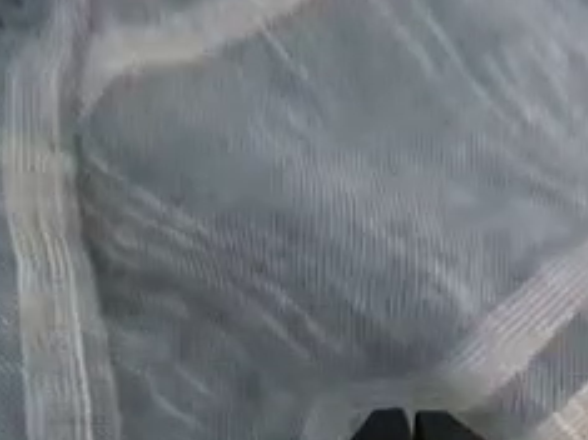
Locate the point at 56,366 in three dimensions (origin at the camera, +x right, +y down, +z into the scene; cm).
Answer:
(-3.2, 2.0, 11.1)

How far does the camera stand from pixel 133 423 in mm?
113

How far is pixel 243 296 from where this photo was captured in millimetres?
120

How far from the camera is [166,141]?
120 mm

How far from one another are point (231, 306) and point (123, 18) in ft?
0.146

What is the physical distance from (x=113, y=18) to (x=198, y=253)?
3.6 centimetres

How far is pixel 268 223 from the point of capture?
12.2cm

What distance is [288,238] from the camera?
0.403ft

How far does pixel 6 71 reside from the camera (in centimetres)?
11.6

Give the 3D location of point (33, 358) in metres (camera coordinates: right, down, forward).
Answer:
(-0.035, 0.019, 0.110)

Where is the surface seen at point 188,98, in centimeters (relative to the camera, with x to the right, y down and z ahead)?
(-1.5, -1.7, 12.3)

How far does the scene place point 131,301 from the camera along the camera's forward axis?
0.116 metres

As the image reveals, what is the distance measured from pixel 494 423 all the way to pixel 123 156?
0.231 ft

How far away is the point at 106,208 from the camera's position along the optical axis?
11.6 cm

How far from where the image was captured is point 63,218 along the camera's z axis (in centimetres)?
11.4
